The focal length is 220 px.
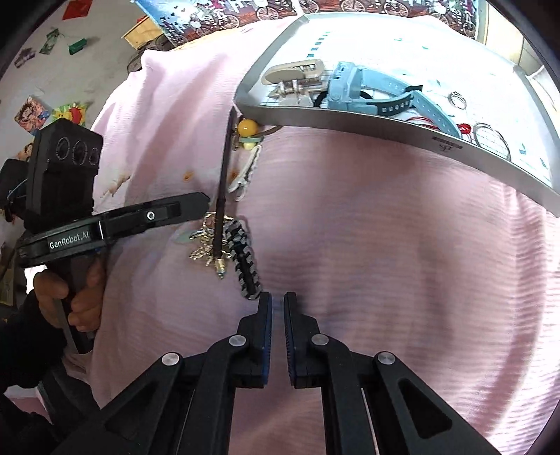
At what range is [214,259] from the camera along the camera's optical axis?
14.6cm

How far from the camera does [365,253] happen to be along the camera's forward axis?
122mm

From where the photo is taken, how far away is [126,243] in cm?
17.8

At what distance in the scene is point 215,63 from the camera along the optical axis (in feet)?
0.726

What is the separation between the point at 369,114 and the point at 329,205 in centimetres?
7.1

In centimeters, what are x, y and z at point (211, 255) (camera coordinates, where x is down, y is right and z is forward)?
(0.8, -4.6, 14.8)

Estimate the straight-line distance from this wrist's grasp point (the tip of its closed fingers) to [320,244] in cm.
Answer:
4.5

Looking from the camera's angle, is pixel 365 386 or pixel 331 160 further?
pixel 331 160

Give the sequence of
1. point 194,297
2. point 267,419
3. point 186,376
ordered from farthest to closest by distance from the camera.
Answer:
point 194,297
point 267,419
point 186,376

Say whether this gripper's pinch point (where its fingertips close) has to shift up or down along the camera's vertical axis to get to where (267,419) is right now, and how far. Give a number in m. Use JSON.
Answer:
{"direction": "down", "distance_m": 0.077}

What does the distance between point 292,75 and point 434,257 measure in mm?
184

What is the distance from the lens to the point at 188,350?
0.130 m

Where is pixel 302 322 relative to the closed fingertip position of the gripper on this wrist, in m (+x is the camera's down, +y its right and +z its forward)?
(-0.001, 0.011, -0.036)

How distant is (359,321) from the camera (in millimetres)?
113

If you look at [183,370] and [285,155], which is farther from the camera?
[285,155]

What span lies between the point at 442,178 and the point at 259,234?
13.9 centimetres

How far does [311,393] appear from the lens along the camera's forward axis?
106mm

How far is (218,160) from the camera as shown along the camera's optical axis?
0.604 feet

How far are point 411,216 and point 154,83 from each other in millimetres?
464

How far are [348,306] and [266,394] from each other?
0.075m

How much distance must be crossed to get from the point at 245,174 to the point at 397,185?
0.117 metres

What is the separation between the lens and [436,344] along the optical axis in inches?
3.64

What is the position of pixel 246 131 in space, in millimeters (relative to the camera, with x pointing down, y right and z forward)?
(-100, -26, 172)

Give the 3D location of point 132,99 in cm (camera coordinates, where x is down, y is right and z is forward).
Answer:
(-29.5, -29.6, 29.1)

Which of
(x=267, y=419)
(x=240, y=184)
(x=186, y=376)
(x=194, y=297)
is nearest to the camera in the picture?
(x=186, y=376)

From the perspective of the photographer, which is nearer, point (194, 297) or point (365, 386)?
point (365, 386)

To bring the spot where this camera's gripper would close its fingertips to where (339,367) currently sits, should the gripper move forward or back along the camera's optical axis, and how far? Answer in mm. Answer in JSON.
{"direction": "back", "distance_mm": 69}
